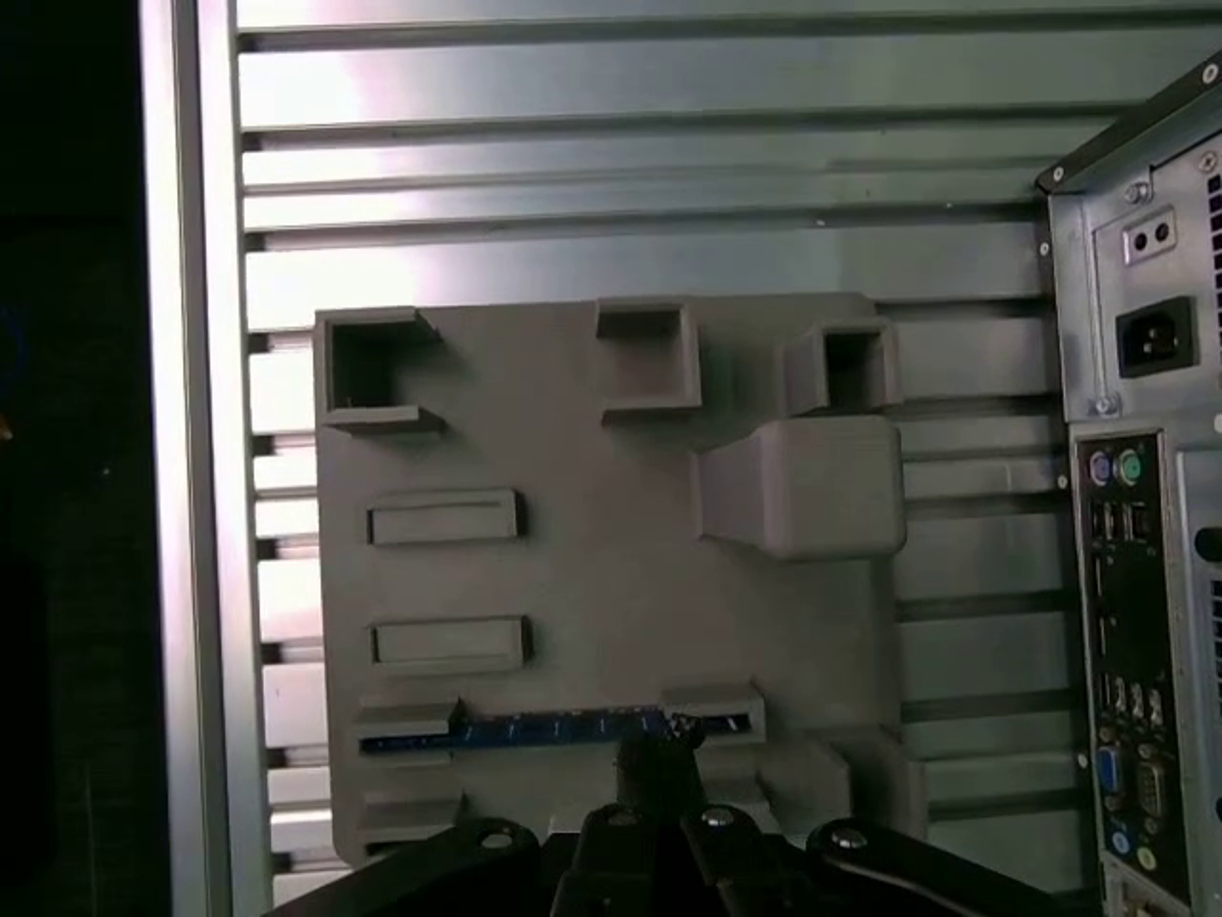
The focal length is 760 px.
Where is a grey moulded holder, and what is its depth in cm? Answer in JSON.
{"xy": [646, 358], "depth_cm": 28.7}
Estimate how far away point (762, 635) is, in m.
0.29
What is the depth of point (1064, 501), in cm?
30.4
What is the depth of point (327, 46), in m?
0.30
